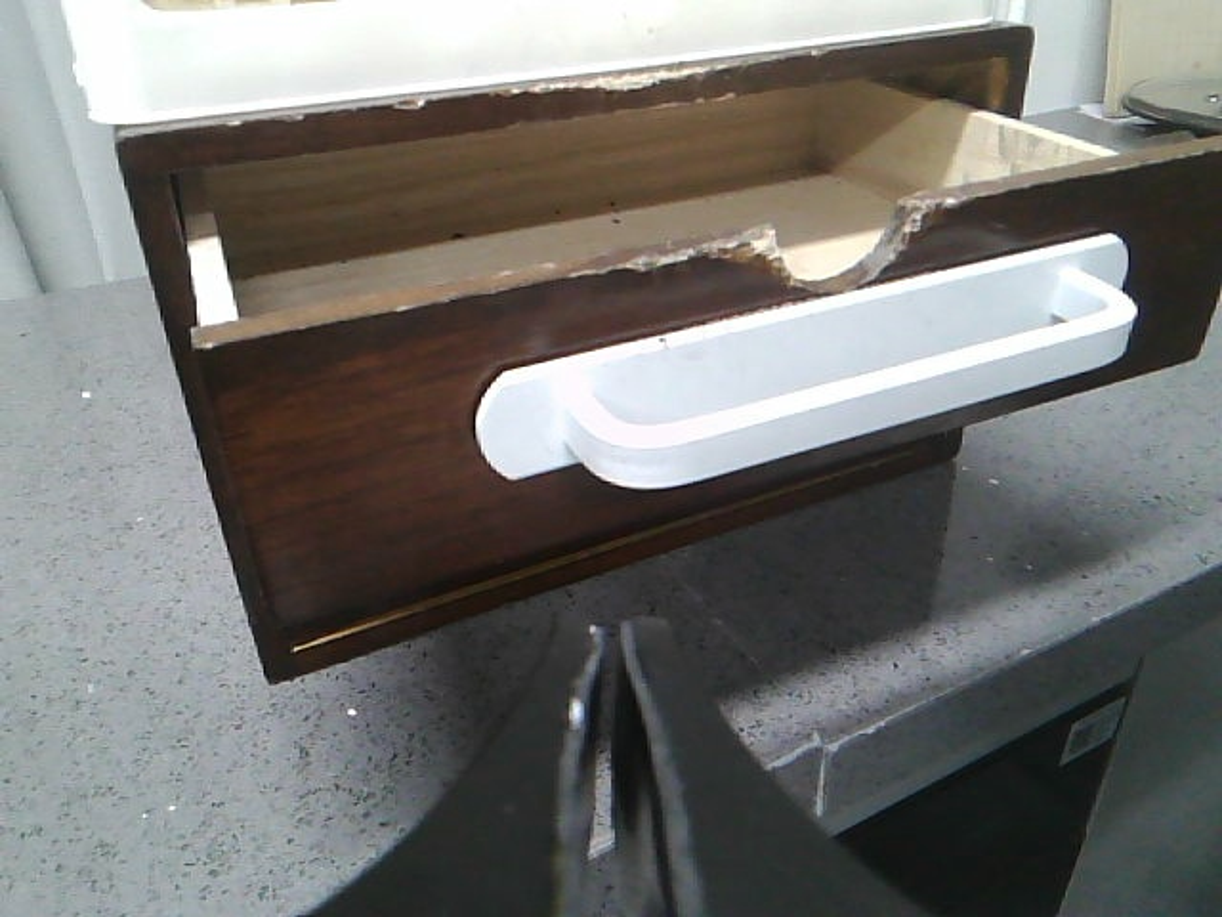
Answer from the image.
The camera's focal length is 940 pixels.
(1) Planning a pinch grasp on the long white plastic bar handle @ (821, 373): how wide is it?
Solution: 3.7cm
(2) Let me know the length of the long white plastic bar handle @ (821, 373).
Solution: 18.0cm
(3) What's the depth of the long white plastic bar handle @ (821, 373) in this frame?
Solution: 25.0cm
